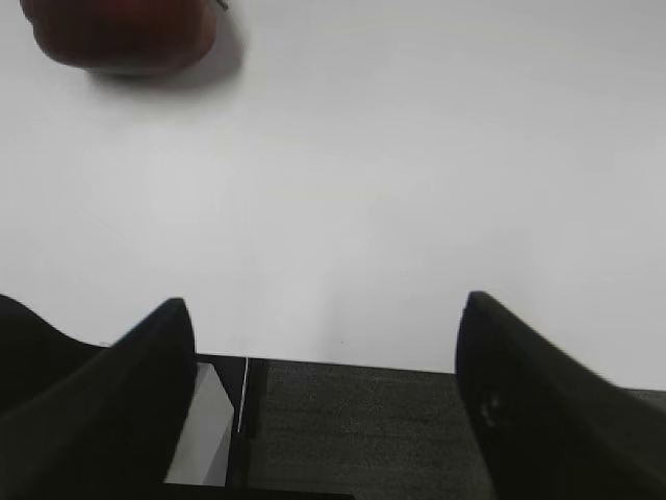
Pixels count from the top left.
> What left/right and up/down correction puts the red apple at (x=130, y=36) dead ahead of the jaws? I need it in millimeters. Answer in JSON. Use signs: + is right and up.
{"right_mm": -82, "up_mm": 58}
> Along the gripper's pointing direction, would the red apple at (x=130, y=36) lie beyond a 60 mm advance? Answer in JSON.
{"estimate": true}
